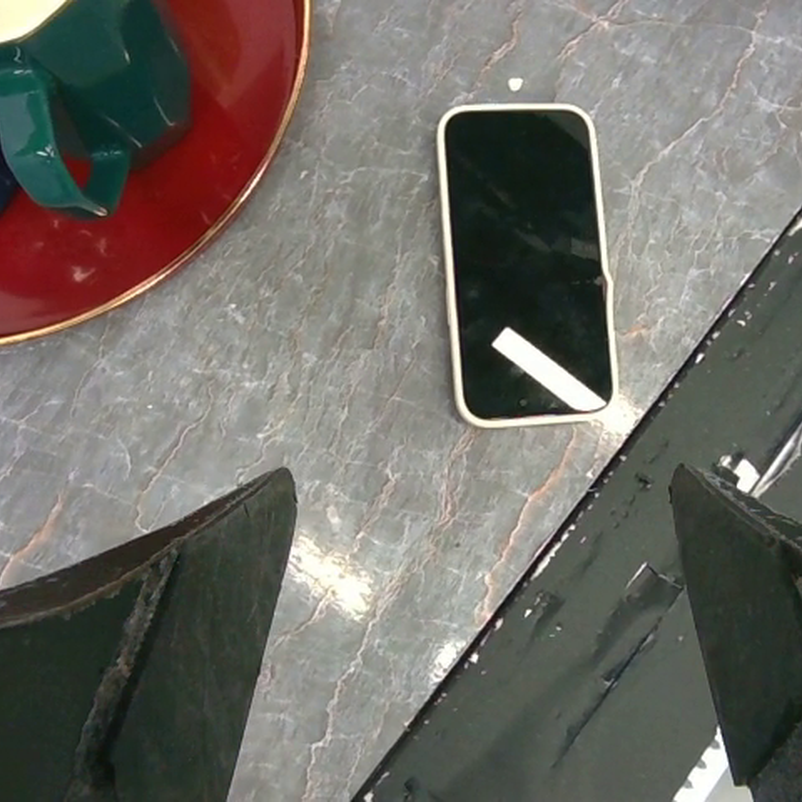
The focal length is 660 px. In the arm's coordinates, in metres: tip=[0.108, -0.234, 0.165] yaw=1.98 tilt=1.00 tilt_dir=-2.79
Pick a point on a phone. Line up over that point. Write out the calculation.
Phone: at (520, 171)
Where the gripper would land: (458, 483)
Error right in the picture: about 0.028 m
Error up in the picture: about 0.144 m
Picture right, in the arm's axes = (cos(yaw), sin(yaw)) = (cos(1.98), sin(1.98)) = (-0.398, 0.917)
Picture up, in the arm's axes = (-sin(yaw), cos(yaw)) = (-0.917, -0.398)
Move = error right * picture right + error up * picture up = 0.028 * (-0.398, 0.917) + 0.144 * (-0.917, -0.398) = (-0.143, -0.032) m
Target = tip + move = (0.108, -0.234) + (-0.143, -0.032) = (-0.035, -0.266) m
Distance to move = sqrt((-0.143)^2 + (-0.032)^2) = 0.147 m
Lined up already (within 0.02 m)? 0.147 >= 0.02, so no
